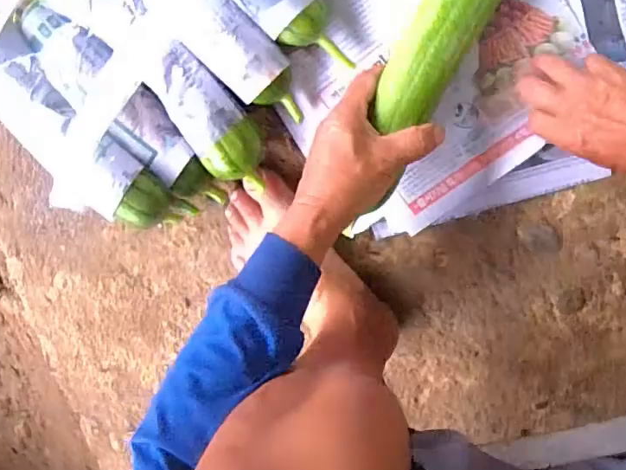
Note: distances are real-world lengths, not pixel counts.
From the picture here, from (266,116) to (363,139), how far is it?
0.154 m

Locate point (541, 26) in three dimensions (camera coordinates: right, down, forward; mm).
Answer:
(192, -196, 427)

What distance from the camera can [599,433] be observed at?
452 mm

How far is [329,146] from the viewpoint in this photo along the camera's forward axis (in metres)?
0.420

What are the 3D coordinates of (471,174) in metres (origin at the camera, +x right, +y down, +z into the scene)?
(0.151, -0.060, 0.500)

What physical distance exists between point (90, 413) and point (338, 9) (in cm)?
67.1

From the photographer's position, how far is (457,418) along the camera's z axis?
2.204 ft

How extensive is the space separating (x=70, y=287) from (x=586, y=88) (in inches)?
25.14

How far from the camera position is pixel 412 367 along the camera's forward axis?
0.641 metres

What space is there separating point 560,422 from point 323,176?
0.496 meters

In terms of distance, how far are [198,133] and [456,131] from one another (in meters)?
0.240

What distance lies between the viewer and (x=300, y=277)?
0.396 metres

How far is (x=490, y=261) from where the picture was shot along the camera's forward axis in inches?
21.73

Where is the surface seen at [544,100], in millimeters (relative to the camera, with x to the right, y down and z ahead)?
(186, -118, 408)

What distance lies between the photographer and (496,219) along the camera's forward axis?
52.8 cm

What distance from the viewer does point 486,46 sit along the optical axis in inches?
17.60

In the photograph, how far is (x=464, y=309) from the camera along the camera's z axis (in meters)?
0.585
